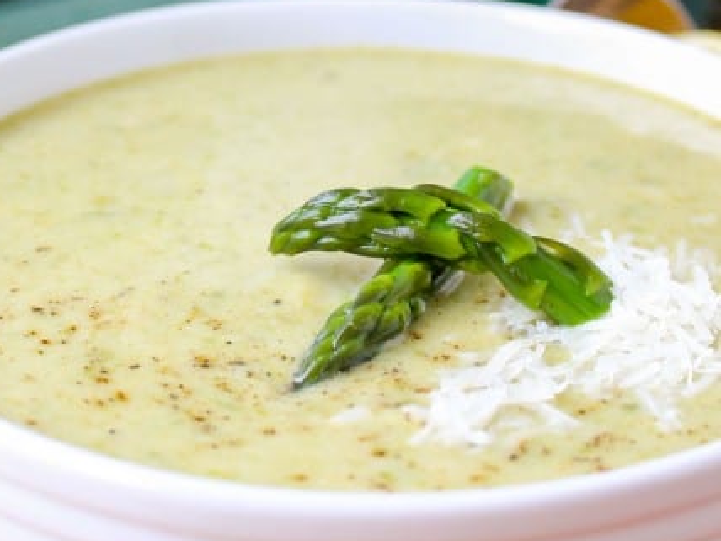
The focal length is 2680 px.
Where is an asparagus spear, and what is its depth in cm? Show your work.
Pixel: (432, 260)
Opposite edges: (277, 253), (587, 257)
Span in the image = √((587 − 277)² + (257 − 253)²) = 310 px
Actual span ≈ 5.0 cm
Distance = focal length × actual span ÷ span in the image = 2680 × 5.0 ÷ 310 = 43.2 cm
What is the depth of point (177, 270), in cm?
44.9
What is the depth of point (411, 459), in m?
0.397
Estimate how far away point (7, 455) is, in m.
0.379
